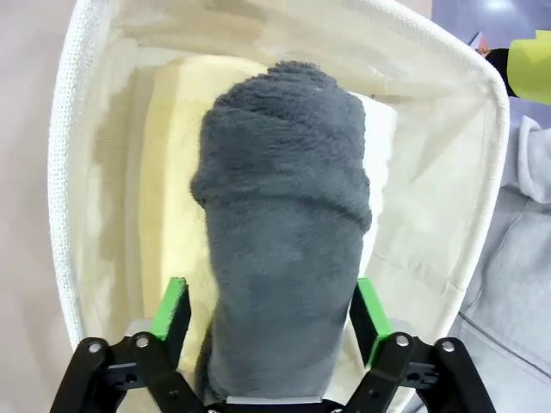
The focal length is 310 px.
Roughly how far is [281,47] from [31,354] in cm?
35.4

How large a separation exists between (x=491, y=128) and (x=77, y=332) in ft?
0.80

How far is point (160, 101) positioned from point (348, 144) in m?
0.11

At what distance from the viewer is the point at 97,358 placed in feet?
0.26

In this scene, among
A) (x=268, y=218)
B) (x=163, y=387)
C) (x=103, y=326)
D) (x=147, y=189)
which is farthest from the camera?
(x=103, y=326)

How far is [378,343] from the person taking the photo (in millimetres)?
99

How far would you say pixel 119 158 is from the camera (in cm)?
20.9

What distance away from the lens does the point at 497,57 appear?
1.16 meters

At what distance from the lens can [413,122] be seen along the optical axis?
0.730 feet

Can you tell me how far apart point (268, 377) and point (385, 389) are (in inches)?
2.53

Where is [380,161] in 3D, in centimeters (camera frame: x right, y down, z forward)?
(7.1, -3.5, 20.5)

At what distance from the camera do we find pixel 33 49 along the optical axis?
159mm

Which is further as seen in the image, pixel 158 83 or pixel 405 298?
pixel 405 298

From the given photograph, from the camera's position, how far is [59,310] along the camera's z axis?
22.1 centimetres

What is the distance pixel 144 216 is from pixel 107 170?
0.212 feet

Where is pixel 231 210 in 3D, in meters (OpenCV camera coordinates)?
(-0.017, -0.001, 0.112)

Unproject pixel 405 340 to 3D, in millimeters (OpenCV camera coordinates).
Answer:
(43, 43, 93)

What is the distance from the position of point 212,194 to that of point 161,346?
0.06m

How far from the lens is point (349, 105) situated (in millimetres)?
115

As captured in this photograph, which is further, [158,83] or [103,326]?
[103,326]

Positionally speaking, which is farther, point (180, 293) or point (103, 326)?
point (103, 326)

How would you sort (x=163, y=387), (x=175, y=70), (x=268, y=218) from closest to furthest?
(x=163, y=387)
(x=268, y=218)
(x=175, y=70)

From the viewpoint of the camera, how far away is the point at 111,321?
242mm
